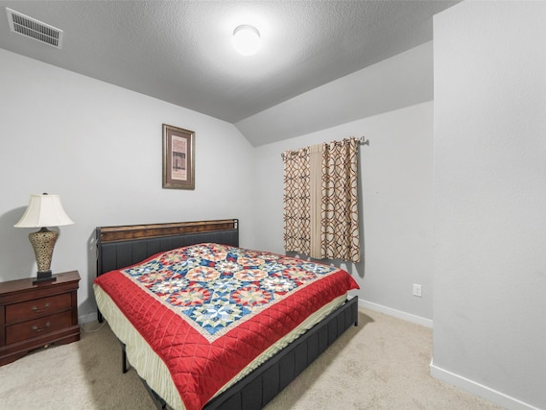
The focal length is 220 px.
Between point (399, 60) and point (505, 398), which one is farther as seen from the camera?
point (399, 60)

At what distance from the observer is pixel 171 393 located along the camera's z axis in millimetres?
1048

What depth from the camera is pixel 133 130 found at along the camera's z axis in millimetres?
2768

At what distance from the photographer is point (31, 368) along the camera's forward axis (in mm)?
1696

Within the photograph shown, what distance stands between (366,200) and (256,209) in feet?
6.58

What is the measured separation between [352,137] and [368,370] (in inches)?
97.0

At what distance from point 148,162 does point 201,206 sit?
961 mm

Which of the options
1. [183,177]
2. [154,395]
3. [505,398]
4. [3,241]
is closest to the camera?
[154,395]

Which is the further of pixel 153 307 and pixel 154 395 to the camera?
pixel 153 307

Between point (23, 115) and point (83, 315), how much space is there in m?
2.12

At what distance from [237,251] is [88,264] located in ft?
5.44

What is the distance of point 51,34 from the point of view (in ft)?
5.90

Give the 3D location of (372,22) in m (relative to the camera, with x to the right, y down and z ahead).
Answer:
(0.77, -1.42, 1.76)

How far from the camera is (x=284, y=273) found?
2174 millimetres

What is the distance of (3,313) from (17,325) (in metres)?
0.16

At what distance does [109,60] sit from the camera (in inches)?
84.3

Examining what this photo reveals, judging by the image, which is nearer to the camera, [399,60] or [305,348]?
[305,348]

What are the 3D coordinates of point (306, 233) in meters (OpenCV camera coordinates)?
(0.50, 0.44, 3.39)

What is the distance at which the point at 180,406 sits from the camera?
1001 millimetres

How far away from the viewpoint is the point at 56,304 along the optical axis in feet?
6.40

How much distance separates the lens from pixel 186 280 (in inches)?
78.5

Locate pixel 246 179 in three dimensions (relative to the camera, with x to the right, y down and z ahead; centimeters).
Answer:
(-51, -48, 411)

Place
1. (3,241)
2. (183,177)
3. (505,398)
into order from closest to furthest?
1. (505,398)
2. (3,241)
3. (183,177)
